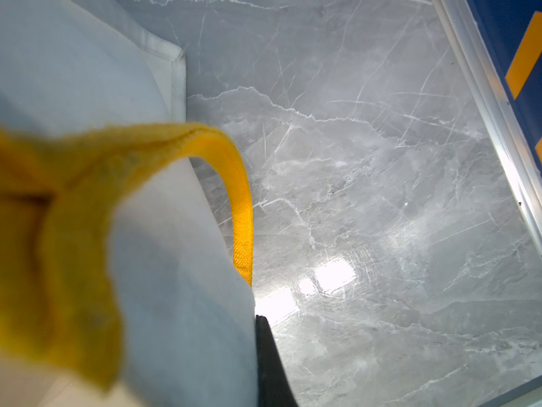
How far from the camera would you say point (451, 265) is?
249 millimeters.
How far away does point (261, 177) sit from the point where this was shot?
228 millimeters or so.
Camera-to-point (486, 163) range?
Point (486, 163) sits about 239 millimeters away.
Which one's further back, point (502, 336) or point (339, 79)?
Looks like point (502, 336).
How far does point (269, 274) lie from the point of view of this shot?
Somewhere near 240 millimeters.
